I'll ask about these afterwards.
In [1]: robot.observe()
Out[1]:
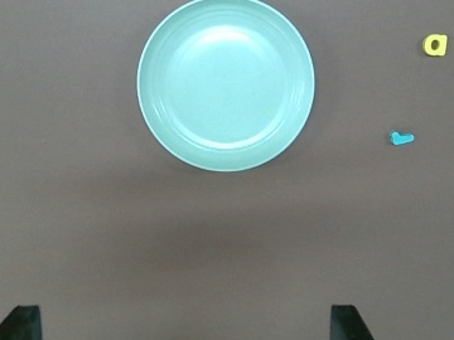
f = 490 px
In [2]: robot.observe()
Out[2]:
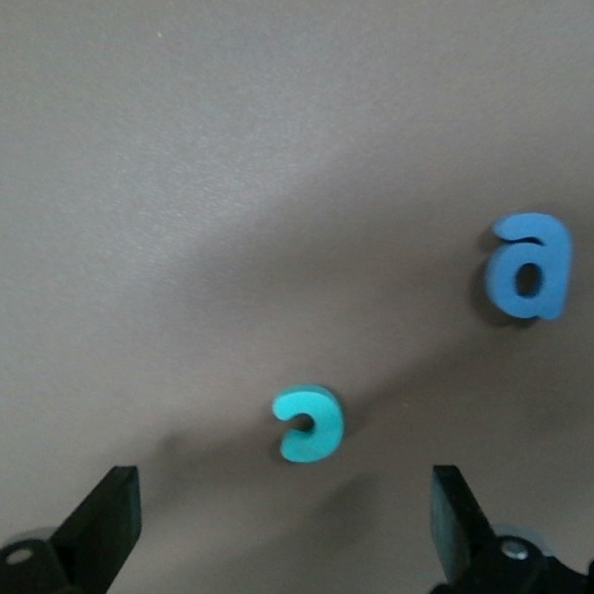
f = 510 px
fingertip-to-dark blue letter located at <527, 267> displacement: 78 mm right, 67 mm up and 8 mm forward
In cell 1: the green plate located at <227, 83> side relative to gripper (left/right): right
